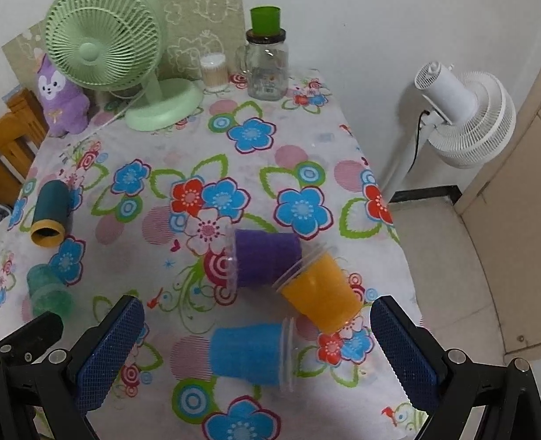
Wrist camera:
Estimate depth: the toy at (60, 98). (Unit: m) Roughly 0.41 m.
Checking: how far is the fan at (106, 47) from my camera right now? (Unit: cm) Its depth is about 27 cm.
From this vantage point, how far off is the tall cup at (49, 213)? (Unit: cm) About 32 cm.
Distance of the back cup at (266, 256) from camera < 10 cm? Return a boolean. false
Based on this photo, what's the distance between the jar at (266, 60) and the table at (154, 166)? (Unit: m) My estimate is 0.27 m.
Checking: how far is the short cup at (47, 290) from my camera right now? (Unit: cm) Depth: 24 cm.
